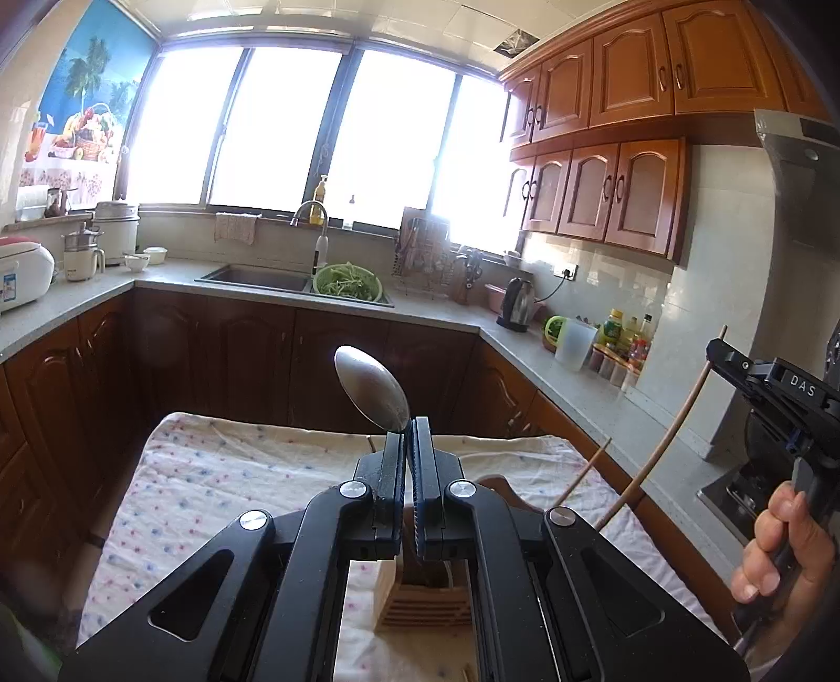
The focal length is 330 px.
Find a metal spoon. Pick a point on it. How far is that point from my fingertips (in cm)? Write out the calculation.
Where the fingertips would meet: pixel (403, 428), depth ~ 13.1 cm
Metal spoon: pixel (373, 388), depth ~ 12.1 cm
Ahead = object depth - fingertip depth = 12.1 - 13.1 = -1.0 cm
Right of the fingertips ~ -1.1 cm
Down from the fingertips ~ -1.8 cm
Total distance = sqrt(ahead**2 + right**2 + down**2) = sqrt((-1.0)**2 + (-1.1)**2 + (-1.8)**2) = 2.3 cm
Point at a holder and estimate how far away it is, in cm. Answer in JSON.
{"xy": [420, 608], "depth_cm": 20.5}
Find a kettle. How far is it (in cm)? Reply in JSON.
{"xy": [517, 304], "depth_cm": 135.2}
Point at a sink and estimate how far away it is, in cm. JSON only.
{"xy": [252, 275], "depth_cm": 139.8}
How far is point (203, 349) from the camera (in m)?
1.095
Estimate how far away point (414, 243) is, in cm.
149.4
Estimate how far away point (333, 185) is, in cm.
163.9
